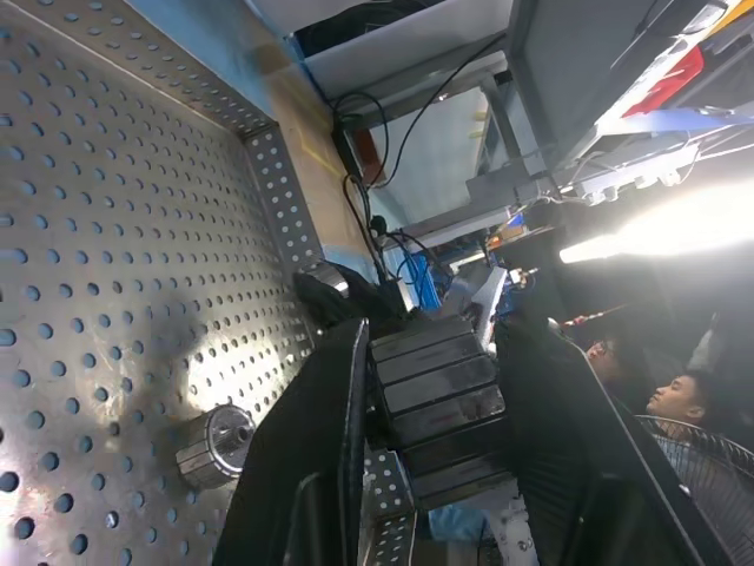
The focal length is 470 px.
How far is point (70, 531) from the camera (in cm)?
15.0
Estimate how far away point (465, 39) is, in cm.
91.4
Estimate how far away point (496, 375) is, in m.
0.090
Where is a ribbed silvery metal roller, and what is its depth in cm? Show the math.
Location: (210, 459)
Opposite edges: (200, 488), (227, 405)
Apparent span = sqrt((227 - 200)^2 + (488 - 405)^2) = 87 px
Real span ≈ 3.8 cm
Distance from the camera = focal length * real span / apparent span = 470 * 3.8 / 87 = 20.5 cm
